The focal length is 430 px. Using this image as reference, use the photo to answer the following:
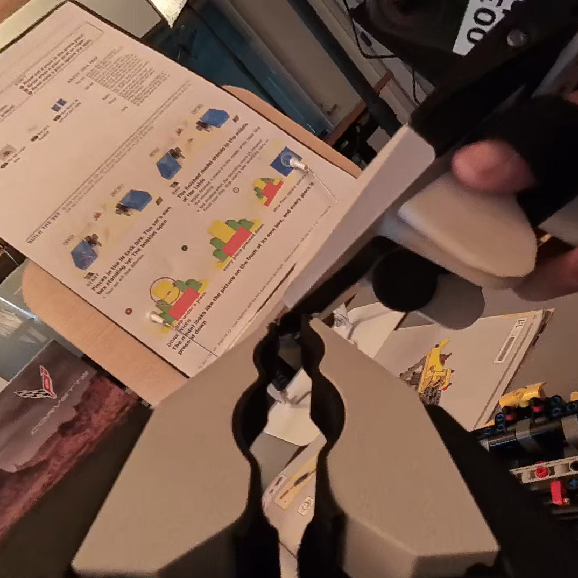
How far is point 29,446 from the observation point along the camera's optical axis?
365 mm

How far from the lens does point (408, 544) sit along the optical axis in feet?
0.198

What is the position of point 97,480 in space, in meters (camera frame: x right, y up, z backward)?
(-0.034, -0.035, -0.073)

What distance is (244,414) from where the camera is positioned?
9.1 centimetres

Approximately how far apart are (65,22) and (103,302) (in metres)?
0.374

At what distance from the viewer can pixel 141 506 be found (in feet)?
0.221

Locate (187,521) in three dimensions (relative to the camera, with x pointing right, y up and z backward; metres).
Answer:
(-0.016, -0.038, -0.065)

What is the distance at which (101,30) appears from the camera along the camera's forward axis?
58.9 cm

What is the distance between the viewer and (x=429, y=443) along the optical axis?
3.20 inches

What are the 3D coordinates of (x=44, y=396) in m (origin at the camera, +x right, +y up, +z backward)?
(-0.222, -0.102, -0.385)

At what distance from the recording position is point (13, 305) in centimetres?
375.0

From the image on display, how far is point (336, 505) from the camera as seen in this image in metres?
0.067

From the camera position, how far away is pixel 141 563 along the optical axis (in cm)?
5.8
